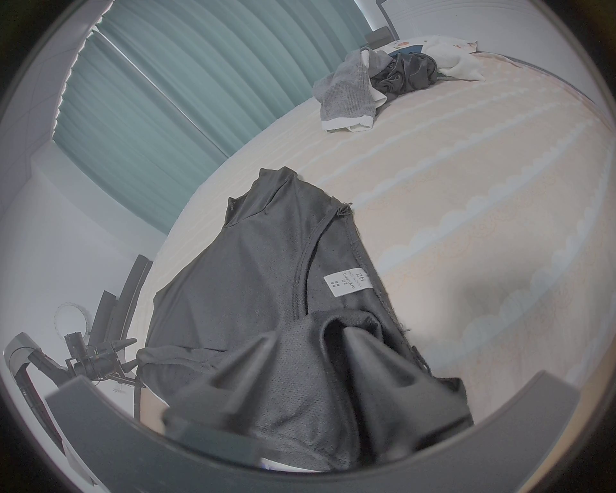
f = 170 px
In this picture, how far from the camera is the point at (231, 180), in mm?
approximately 560 mm

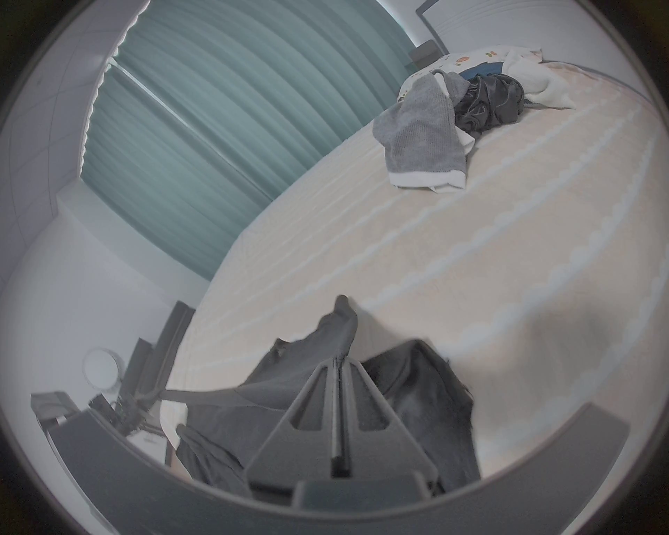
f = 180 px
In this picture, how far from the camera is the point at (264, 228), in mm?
approximately 806 mm

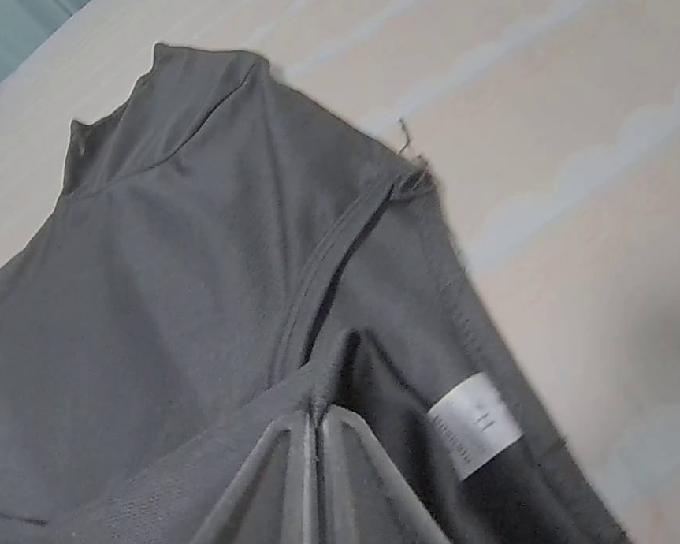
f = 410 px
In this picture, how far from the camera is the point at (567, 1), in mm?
approximately 153 mm

